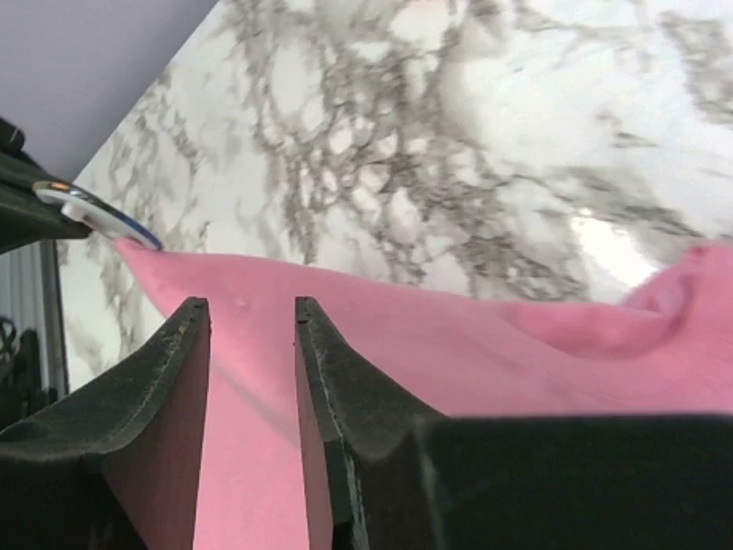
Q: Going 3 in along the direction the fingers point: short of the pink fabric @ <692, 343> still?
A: No
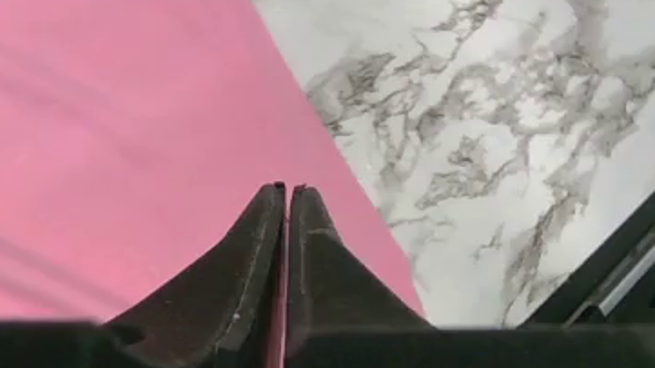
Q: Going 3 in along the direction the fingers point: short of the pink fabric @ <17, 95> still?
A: Yes
